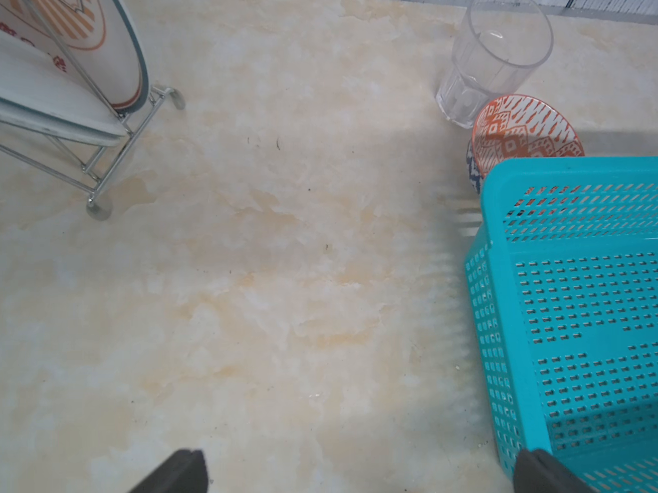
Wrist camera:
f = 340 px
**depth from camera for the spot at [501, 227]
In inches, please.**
8.6 inches

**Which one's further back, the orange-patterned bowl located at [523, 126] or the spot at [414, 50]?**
the spot at [414, 50]

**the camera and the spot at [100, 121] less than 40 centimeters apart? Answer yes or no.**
yes

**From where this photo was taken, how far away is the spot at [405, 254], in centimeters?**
31.5 centimeters

